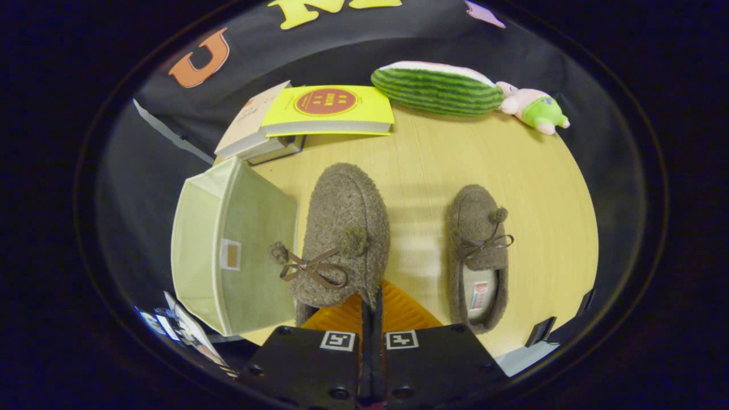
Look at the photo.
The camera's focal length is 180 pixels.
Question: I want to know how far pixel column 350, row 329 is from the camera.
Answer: 7 centimeters.

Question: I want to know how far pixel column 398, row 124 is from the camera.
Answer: 31 centimeters.

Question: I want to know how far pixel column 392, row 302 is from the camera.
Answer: 10 centimeters.

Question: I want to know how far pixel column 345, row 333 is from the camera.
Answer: 6 centimeters.

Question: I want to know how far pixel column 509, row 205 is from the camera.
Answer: 22 centimeters.

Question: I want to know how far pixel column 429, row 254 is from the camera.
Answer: 22 centimeters.

